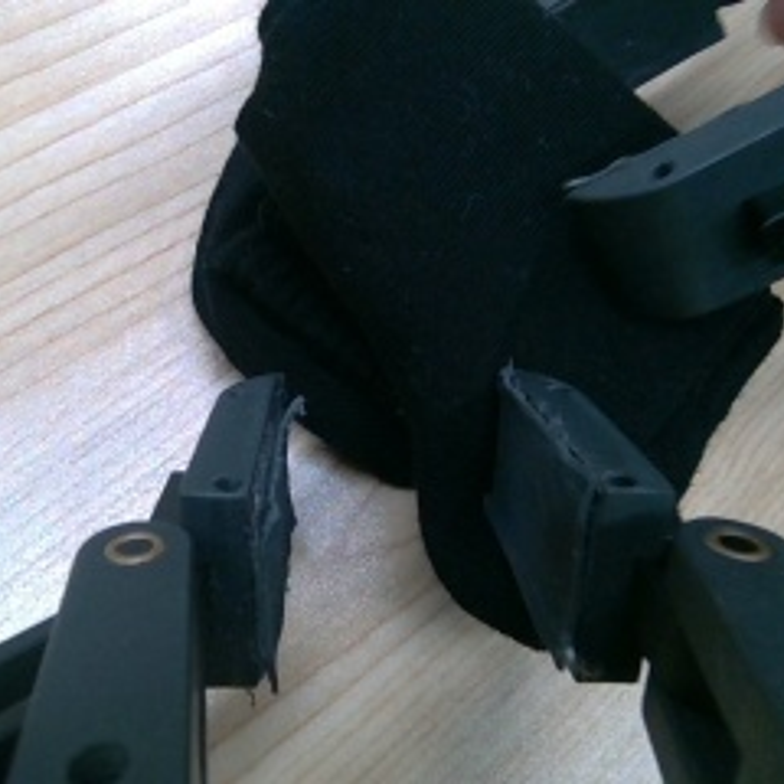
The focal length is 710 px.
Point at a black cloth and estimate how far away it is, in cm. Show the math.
Position in the image: (393, 262)
Edge pixels: (308, 425), (624, 90)
Apparent span = √((624 − 308)² + (425 − 90)²) = 461 px
True span ≈ 6.6 cm
Depth = focal length × true span / apparent span = 710 × 6.6 / 461 = 10.2 cm
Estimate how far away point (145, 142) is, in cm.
15.2
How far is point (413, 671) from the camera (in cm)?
11.4
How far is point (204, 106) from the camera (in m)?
0.16
